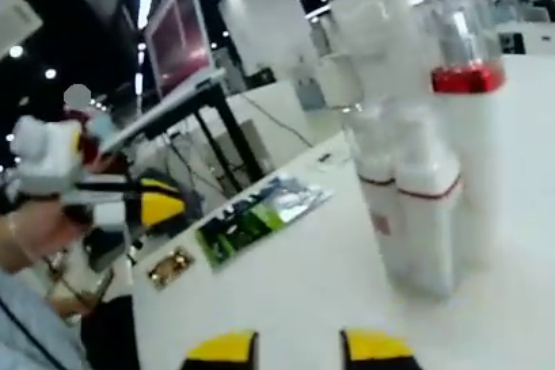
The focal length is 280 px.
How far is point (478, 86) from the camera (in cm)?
10.6
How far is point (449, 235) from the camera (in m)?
0.13
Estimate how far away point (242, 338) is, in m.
0.10
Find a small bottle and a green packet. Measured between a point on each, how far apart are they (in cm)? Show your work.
Small bottle: at (429, 185), depth ≈ 11.9 cm
Green packet: at (246, 221), depth ≈ 34.6 cm
Offset in the image plane ≈ 12.8 cm
Depth offset = 34.6 − 11.9 = 22.7 cm
Distance = √(offset in the image plane² + depth offset²) = √(12.8² + 22.7²) = 26.1 cm
